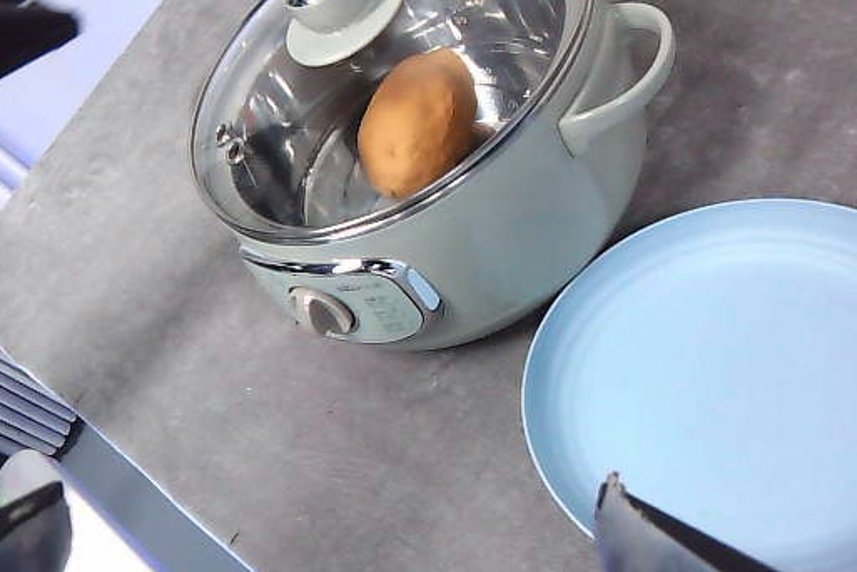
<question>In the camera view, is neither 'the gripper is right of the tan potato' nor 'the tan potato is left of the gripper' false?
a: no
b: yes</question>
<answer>a: no</answer>
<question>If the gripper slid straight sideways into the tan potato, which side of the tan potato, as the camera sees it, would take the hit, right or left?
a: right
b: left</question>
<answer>b: left</answer>
